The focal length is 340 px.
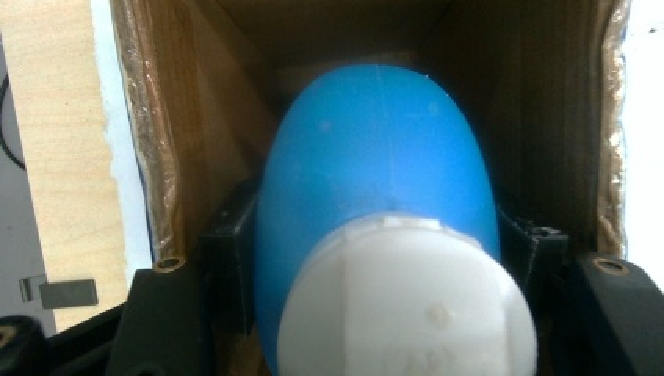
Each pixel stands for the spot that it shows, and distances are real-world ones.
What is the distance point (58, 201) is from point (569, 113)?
0.330 meters

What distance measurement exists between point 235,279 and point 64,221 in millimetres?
271

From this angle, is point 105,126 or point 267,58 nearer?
point 267,58

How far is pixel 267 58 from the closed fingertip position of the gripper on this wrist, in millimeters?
112

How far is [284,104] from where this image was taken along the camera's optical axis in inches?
8.54

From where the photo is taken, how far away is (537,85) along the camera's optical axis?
8.9cm

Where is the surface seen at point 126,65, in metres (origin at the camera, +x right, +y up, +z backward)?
(-0.043, 0.026, -0.070)

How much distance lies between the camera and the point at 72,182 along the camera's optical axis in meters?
0.263

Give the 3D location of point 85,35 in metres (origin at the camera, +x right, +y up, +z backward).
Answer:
(-0.184, 0.114, -0.251)

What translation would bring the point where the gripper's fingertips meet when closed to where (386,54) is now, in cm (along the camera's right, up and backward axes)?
(2.3, 9.0, -9.4)

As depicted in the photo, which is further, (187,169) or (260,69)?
(260,69)

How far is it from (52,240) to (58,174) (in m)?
0.054

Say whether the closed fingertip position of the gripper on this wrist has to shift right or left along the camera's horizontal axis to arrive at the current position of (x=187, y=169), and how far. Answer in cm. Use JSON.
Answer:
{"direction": "left", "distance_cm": 4.5}

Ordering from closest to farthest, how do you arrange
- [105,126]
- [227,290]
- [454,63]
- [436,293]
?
[436,293]
[227,290]
[454,63]
[105,126]

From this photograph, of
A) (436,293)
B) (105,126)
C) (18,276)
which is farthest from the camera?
(18,276)

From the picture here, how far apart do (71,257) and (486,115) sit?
31.4 centimetres

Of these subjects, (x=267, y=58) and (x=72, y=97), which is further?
(x=72, y=97)

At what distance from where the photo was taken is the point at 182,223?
69 millimetres

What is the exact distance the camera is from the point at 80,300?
27.2 centimetres

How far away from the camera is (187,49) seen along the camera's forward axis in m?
0.089

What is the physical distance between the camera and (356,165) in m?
0.074

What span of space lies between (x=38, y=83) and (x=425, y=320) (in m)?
0.331

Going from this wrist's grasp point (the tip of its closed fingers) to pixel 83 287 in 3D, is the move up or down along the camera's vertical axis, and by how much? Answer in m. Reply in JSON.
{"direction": "down", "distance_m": 0.072}

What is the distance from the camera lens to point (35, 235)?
0.963 ft

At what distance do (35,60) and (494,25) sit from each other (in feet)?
1.042

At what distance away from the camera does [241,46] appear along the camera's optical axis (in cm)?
13.8

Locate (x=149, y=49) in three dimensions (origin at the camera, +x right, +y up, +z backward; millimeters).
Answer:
(-39, 30, -72)
